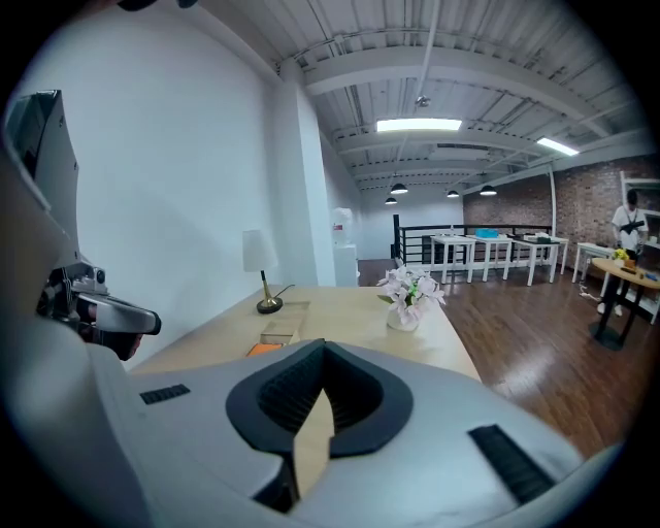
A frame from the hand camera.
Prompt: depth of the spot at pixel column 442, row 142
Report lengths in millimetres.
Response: about 2039 mm

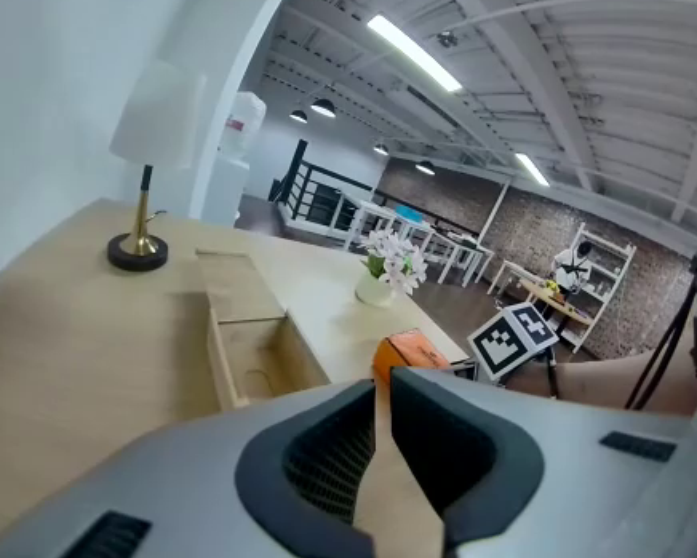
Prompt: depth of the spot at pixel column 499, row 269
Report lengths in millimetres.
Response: about 3998 mm

